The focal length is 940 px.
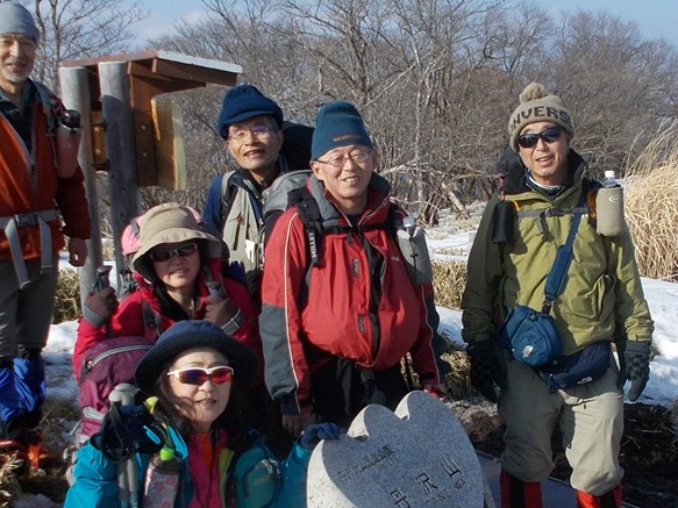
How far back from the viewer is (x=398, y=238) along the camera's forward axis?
335cm

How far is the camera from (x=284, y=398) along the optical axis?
3234mm

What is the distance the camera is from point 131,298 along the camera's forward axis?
3.40 meters

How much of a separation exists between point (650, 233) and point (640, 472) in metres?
6.53

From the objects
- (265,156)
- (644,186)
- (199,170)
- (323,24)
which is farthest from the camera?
(323,24)

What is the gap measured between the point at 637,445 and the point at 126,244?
358 cm

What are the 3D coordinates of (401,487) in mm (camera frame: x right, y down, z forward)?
(183, 678, 2685)

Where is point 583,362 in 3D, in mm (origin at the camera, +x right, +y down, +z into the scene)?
(948, 419, 3568)

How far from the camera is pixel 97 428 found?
110 inches

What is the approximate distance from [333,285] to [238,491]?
758mm

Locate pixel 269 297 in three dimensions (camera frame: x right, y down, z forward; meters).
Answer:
(-0.24, 0.15, 3.28)

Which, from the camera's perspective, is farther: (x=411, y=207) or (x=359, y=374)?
(x=411, y=207)

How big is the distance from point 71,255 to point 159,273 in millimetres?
1156

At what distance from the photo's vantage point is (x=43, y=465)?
4290 mm

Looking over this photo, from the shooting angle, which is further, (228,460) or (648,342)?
(648,342)

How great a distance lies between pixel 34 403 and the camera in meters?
4.19

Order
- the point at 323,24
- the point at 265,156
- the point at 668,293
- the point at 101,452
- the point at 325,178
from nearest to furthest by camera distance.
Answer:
the point at 101,452 < the point at 325,178 < the point at 265,156 < the point at 668,293 < the point at 323,24

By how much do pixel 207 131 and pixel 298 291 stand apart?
16.7m

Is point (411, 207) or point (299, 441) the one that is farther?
point (411, 207)

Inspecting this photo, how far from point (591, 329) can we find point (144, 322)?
167 cm

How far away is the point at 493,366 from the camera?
148 inches

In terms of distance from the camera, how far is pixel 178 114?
430 centimetres

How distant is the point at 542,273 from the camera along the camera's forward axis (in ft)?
11.9
